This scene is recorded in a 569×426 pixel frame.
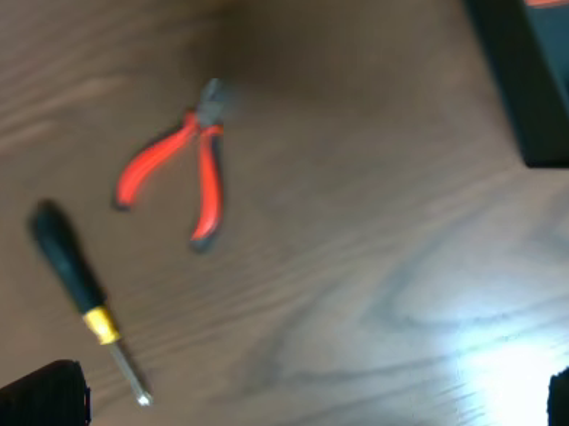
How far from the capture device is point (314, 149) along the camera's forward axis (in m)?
0.301

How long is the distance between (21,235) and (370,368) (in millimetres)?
260

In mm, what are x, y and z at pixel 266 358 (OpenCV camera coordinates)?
(-12, 98, 317)

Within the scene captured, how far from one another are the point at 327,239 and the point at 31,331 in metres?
0.224

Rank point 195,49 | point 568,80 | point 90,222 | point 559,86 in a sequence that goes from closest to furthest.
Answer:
point 559,86 → point 568,80 → point 195,49 → point 90,222

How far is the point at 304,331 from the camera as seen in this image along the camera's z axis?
311 millimetres

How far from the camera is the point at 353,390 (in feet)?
1.009

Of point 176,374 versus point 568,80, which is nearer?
point 568,80

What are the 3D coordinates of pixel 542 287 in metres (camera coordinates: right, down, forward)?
(0.161, 0.046, 0.280)

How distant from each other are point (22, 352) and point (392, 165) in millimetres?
294

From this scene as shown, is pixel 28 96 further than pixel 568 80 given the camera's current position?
Yes

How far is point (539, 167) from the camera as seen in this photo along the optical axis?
27.1 cm

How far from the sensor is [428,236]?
29.1cm

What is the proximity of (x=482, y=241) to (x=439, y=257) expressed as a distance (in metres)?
0.029

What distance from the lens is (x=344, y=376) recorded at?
30.8 cm

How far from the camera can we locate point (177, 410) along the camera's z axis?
13.06 inches

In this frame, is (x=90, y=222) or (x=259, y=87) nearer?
(x=259, y=87)

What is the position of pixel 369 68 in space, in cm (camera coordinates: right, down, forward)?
(5.3, -9.0, 29.1)

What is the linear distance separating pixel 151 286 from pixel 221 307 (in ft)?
0.166

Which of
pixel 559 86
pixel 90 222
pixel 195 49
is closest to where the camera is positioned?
pixel 559 86

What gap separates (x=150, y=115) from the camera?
12.60 inches

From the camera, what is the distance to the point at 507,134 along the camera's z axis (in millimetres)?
278

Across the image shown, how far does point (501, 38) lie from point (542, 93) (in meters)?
0.040
